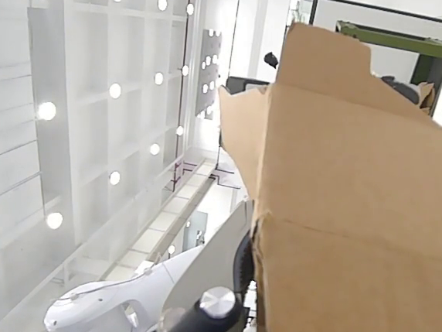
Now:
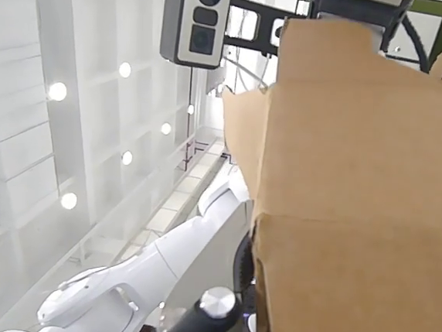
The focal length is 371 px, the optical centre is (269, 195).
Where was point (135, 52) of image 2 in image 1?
[126, 73]
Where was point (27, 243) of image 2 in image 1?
[9, 262]
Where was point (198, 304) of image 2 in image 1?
on the gripper
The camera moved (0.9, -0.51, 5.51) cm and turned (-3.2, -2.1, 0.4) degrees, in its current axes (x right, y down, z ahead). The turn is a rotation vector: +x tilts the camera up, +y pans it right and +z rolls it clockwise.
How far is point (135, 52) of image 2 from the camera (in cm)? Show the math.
In image 1: (126, 73)
Lens distortion: small
Corrected for the turn = (126, 73) rotated by (3.2, 2.1, -0.4) degrees = (138, 52)
Disparity in x = 138 − 135 = 3 px, too small to triangulate
Depth by eye ≈ 596.2 cm
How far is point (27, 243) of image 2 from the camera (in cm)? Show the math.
In image 1: (9, 262)
Lens distortion: small
Corrected for the turn = (9, 262) rotated by (3.2, 2.1, -0.4) degrees = (31, 241)
Disparity in x = 31 − 27 = 4 px, too small to triangulate
Depth by eye ≈ 478.3 cm
